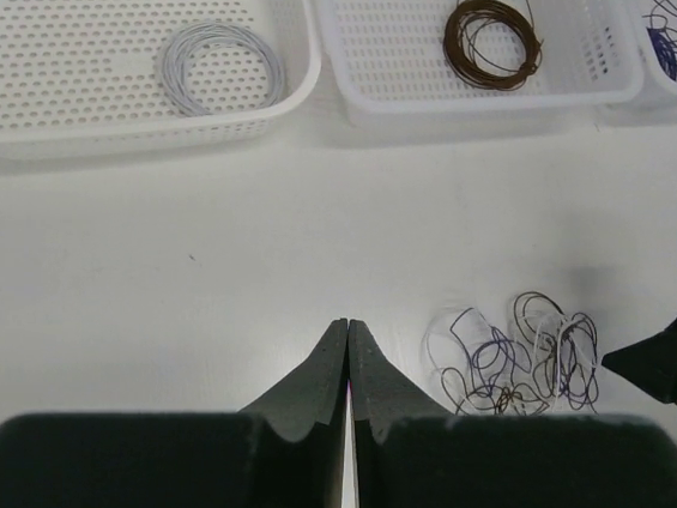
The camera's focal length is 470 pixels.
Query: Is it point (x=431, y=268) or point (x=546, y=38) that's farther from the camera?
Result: Probably point (x=546, y=38).
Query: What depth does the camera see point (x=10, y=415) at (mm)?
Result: The camera is 401 mm from point (x=10, y=415).
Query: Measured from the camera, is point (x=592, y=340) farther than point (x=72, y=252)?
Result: yes
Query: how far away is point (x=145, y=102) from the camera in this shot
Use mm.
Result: It's roughly 490 mm from the lens.
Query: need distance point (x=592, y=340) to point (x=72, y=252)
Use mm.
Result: Roughly 560 mm.
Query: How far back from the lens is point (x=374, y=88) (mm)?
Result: The camera is 551 mm from point (x=374, y=88).
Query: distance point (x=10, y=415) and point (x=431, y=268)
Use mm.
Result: approx 420 mm
